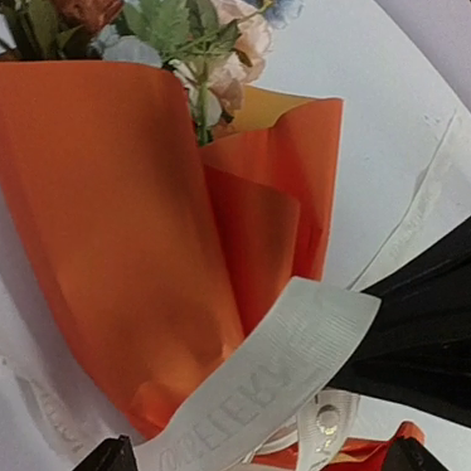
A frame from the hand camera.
In this photo, which edge of the bouquet seen at <112, 237> faces toward the ribbon seen at <251, 401>: left or right?
=> right
Starting at the bouquet seen at <112, 237> in the picture, which direction, right or left, leads horizontally to the ribbon seen at <251, 401>?
=> right
